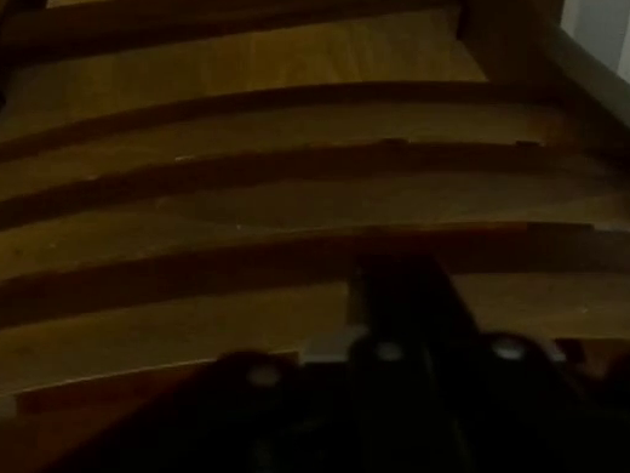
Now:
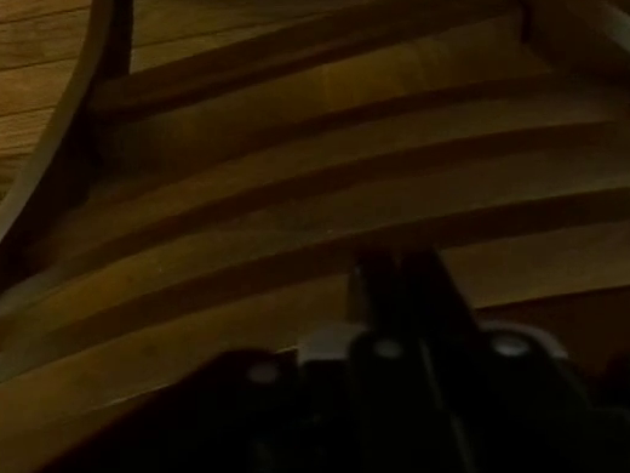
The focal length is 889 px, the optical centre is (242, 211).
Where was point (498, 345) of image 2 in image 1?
on the gripper
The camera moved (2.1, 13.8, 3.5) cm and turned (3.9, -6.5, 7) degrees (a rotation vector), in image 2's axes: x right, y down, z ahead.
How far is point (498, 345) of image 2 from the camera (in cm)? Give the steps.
In image 1: it moves with the camera, so can't triangulate
Estimated depth ~ 13.1 cm
